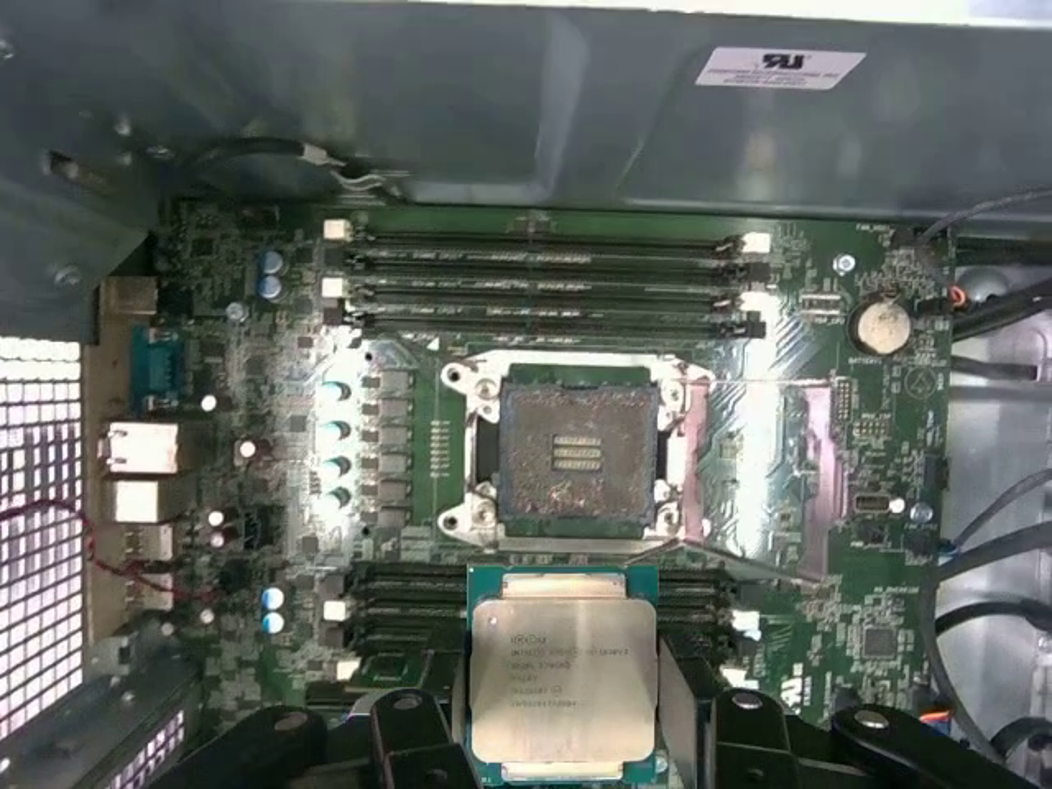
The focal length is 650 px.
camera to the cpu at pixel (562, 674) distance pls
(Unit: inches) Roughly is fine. 6
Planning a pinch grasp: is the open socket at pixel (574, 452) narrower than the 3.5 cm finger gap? no
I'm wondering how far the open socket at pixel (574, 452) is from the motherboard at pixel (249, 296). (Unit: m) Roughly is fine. 0.14
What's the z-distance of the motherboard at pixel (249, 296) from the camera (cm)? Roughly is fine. 25
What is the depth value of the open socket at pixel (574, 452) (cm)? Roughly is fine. 25
